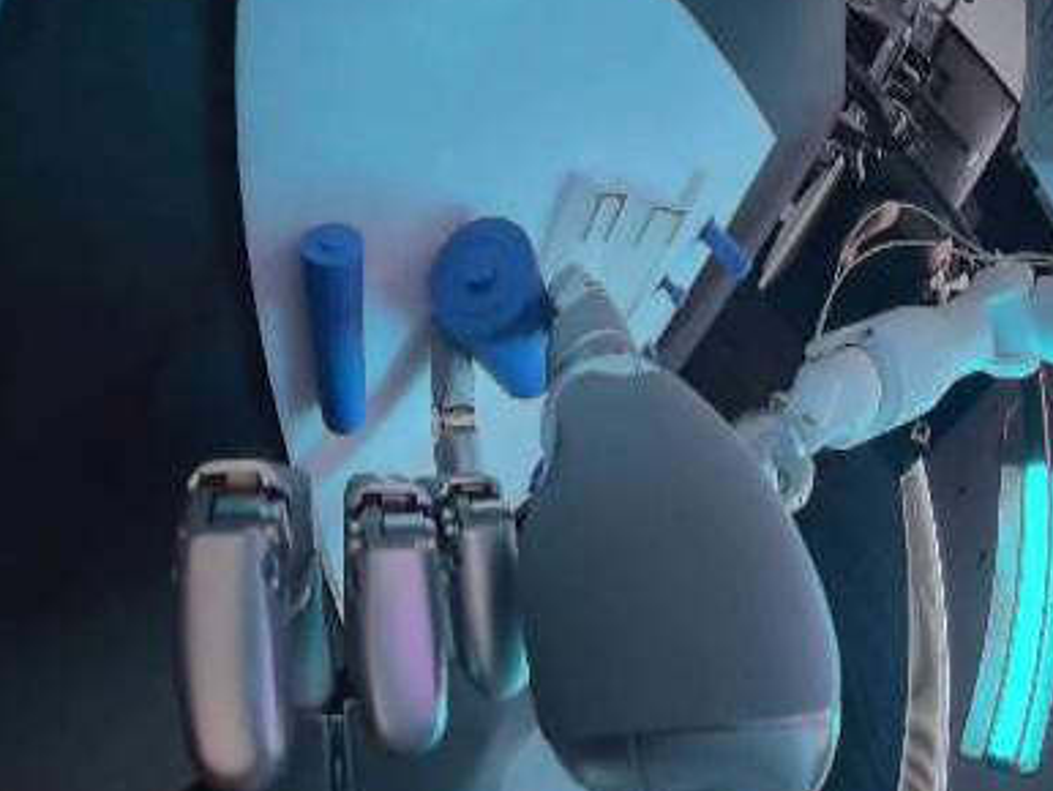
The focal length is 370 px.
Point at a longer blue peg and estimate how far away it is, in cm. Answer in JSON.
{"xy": [334, 323], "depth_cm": 7.6}
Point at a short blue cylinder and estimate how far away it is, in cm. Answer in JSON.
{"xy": [492, 295], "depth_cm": 10.7}
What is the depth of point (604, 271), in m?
0.160
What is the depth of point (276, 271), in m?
0.071
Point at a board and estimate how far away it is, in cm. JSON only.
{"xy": [486, 34], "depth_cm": 6.8}
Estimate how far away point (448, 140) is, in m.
0.082
